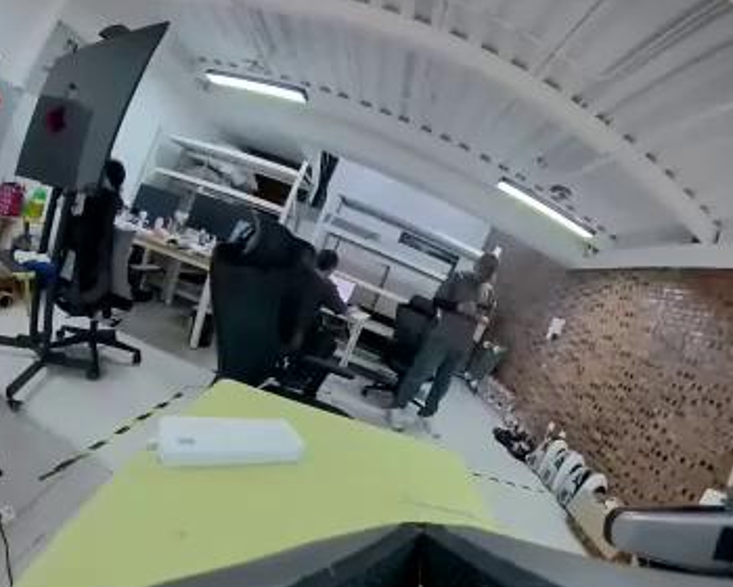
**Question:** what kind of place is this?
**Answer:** it's an indoor workspace with desks, office chairs, shelves and a brick wall.

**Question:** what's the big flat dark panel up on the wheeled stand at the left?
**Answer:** looks like a screen or display

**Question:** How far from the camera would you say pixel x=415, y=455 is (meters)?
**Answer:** 0.63 meters

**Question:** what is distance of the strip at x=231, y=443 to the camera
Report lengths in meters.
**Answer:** 0.41 meters

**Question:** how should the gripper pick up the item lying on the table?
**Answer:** close the jaws gently across its narrow side and lift it straight up.

